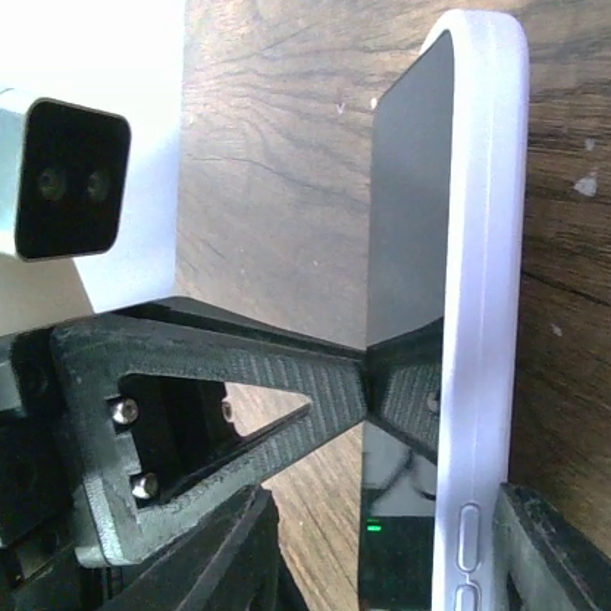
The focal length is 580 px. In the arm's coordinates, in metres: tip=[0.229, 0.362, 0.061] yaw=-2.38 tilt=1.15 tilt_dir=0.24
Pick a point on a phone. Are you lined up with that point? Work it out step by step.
Phone: at (448, 129)
Spot straight below the gripper: (428, 514)
Error right in the picture ≈ 0.011 m
Error up in the picture ≈ 0.063 m
Picture right, in the arm's axes = (cos(yaw), sin(yaw)) = (cos(-2.38), sin(-2.38)) = (-0.724, -0.690)
Picture up, in the arm's axes = (-sin(yaw), cos(yaw)) = (0.690, -0.724)
Move = error right · picture right + error up · picture up = 0.011 · (-0.724, -0.690) + 0.063 · (0.690, -0.724) = (0.036, -0.053) m
New position = tip + move = (0.229, 0.362) + (0.036, -0.053) = (0.265, 0.309) m
Distance to move = √(0.036² + (-0.053)²) = 0.064 m
Lined up (within 0.02 m)? 0.064 ≥ 0.02, so no
